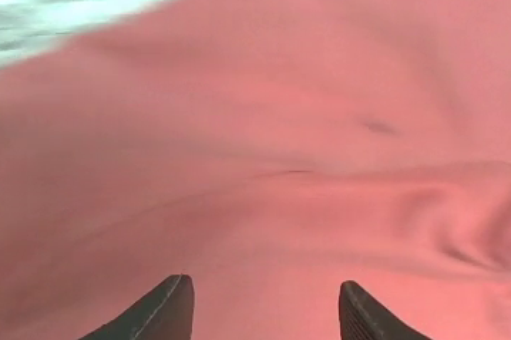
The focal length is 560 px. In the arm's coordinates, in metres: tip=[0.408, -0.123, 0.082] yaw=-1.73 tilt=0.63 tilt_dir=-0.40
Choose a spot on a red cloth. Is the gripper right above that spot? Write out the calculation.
Red cloth: at (456, 104)
Going straight down, the gripper lands at: (234, 225)
Offset right in the picture ≈ 0.085 m
Offset up in the picture ≈ 0.044 m
Picture right, in the arm's axes = (cos(yaw), sin(yaw)) = (cos(-1.73), sin(-1.73)) = (-0.159, -0.987)
Picture up, in the arm's axes = (-sin(yaw), cos(yaw)) = (0.987, -0.159)
Move = offset right * picture right + offset up * picture up = 0.085 * (-0.159, -0.987) + 0.044 * (0.987, -0.159) = (0.030, -0.091) m
Goal = tip + move = (0.408, -0.123) + (0.030, -0.091) = (0.438, -0.214) m
Distance to move = sqrt(0.030^2 + (-0.091)^2) = 0.096 m
Lined up (within 0.02 m)? 0.096 >= 0.02, so no
